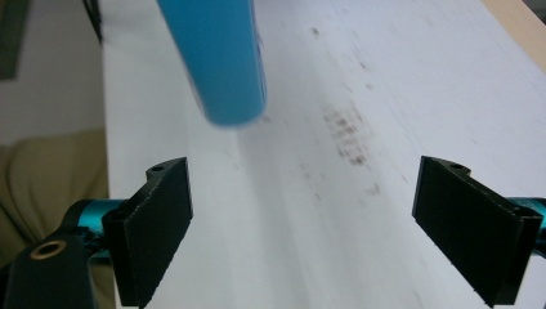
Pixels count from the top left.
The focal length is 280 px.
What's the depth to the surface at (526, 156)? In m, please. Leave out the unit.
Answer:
0.288
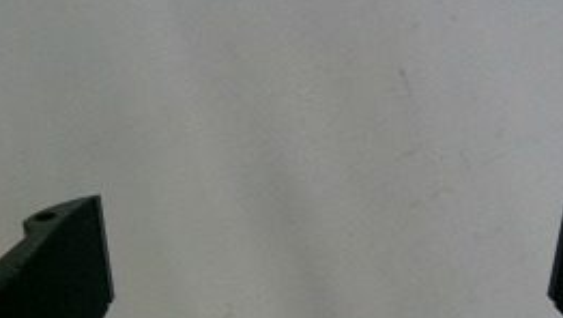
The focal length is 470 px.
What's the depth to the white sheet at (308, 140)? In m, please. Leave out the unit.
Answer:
0.253
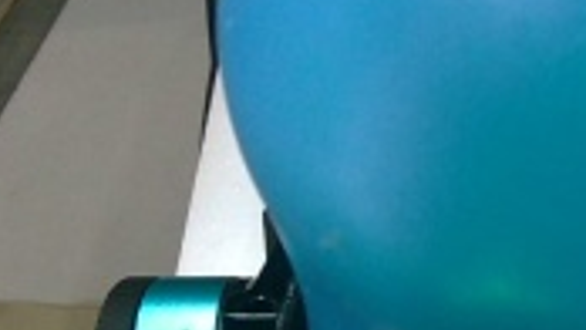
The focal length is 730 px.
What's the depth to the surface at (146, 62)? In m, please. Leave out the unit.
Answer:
1.717
